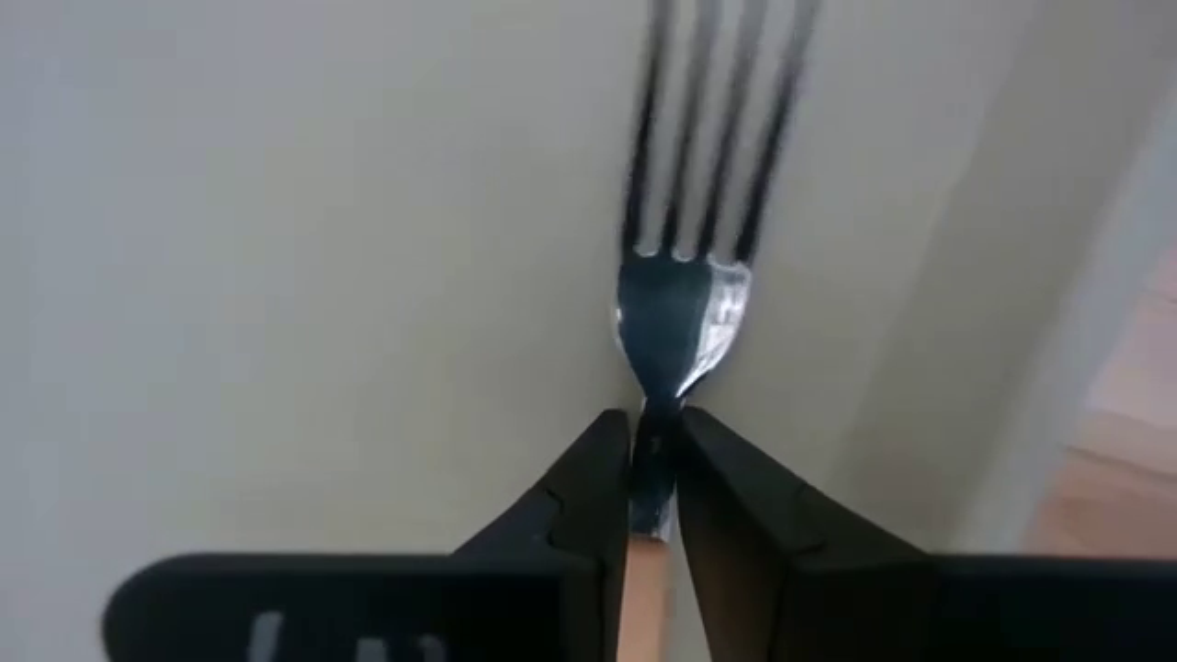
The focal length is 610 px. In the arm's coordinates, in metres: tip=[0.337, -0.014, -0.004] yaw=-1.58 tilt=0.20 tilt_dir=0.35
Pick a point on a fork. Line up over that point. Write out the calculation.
Fork: at (681, 309)
Going straight down, the gripper lands at: (649, 438)
Offset right in the image: about 0.005 m
Offset up in the image: about 0.024 m
Image right, in the arm's axes = (cos(yaw), sin(yaw)) = (cos(-1.58), sin(-1.58)) = (-0.009, -1.000)
Image up, in the arm's axes = (-sin(yaw), cos(yaw)) = (1.000, -0.009)
Move = offset right * image right + offset up * image up = 0.005 * (-0.009, -1.000) + 0.024 * (1.000, -0.009) = (0.024, -0.005) m
Goal = tip + move = (0.337, -0.014) + (0.024, -0.005) = (0.361, -0.019) m
Length of the move = sqrt(0.024^2 + (-0.005)^2) = 0.025 m
Lined up before the move (within 0.02 m)? 0.025 >= 0.02, so no
